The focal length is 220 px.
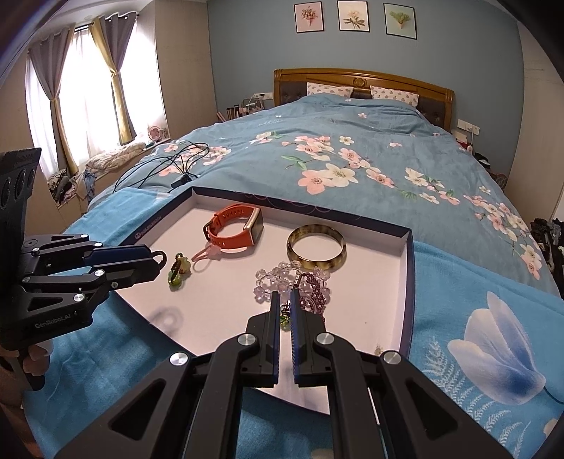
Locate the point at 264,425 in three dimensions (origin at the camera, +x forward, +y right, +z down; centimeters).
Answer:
(10.6, -1.3, 12.0)

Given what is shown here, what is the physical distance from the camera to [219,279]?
8.04 inches

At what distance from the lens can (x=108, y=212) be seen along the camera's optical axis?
0.333m

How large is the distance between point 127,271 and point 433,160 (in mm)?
1041

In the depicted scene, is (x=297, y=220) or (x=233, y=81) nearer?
(x=297, y=220)

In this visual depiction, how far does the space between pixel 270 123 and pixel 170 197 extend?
0.876m

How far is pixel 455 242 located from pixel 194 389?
0.470 meters

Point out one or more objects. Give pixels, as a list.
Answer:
- purple beaded bracelet (316, 288)

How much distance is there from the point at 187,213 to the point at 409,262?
0.293 metres

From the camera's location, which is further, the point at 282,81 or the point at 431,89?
the point at 282,81

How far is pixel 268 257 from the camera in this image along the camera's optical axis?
8.76 inches

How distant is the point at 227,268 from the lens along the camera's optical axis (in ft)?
0.702

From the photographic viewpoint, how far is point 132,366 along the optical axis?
13.2 centimetres

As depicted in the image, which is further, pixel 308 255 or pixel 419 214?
pixel 419 214

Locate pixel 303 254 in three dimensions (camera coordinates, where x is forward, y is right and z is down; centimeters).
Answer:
(22.1, 2.1, 1.0)

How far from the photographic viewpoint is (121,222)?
298 mm

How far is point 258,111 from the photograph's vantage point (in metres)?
2.117

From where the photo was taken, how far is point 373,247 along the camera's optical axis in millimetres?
222
